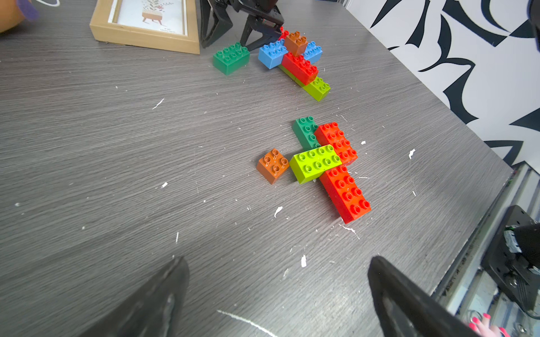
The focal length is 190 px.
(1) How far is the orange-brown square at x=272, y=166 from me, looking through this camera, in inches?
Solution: The estimated depth of the orange-brown square at x=272, y=166 from the camera is 9.6 inches.
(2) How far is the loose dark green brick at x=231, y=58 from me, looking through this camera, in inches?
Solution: The estimated depth of the loose dark green brick at x=231, y=58 from the camera is 12.8 inches.
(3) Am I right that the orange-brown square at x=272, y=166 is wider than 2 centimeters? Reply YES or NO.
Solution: YES
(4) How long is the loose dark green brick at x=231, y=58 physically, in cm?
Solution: The actual length of the loose dark green brick at x=231, y=58 is close to 6.7 centimeters.
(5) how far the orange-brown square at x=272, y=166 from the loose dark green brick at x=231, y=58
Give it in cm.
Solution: Between the orange-brown square at x=272, y=166 and the loose dark green brick at x=231, y=58, the distance is 20.3 centimeters.
